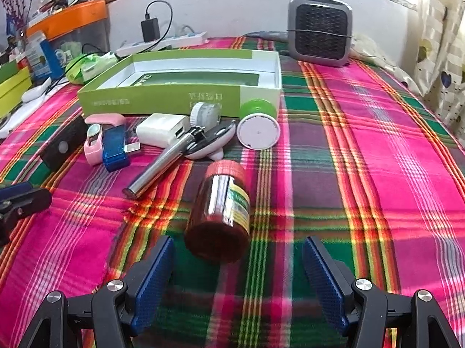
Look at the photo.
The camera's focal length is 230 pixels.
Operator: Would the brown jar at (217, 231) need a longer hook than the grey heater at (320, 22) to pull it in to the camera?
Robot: No.
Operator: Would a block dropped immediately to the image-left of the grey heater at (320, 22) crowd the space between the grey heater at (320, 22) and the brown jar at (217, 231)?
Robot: Yes.
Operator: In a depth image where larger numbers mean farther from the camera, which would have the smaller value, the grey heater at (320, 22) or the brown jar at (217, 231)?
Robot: The brown jar.
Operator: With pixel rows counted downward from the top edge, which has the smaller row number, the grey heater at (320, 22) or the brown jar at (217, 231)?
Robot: The grey heater.
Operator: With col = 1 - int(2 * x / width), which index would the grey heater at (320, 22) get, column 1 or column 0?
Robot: Column 0.
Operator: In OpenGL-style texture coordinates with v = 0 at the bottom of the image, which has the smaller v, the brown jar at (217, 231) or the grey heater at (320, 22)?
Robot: The brown jar.
